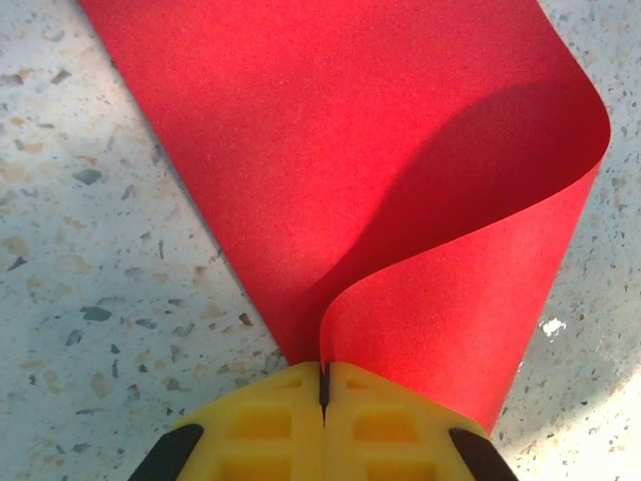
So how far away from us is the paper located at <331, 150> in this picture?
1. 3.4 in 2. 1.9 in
1
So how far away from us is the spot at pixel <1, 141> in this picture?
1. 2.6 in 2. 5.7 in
1
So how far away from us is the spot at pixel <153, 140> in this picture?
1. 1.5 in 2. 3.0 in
2
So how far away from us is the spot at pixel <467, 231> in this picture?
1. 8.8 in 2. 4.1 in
2
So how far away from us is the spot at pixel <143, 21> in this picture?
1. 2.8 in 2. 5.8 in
1
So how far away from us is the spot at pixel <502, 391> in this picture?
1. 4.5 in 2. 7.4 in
1
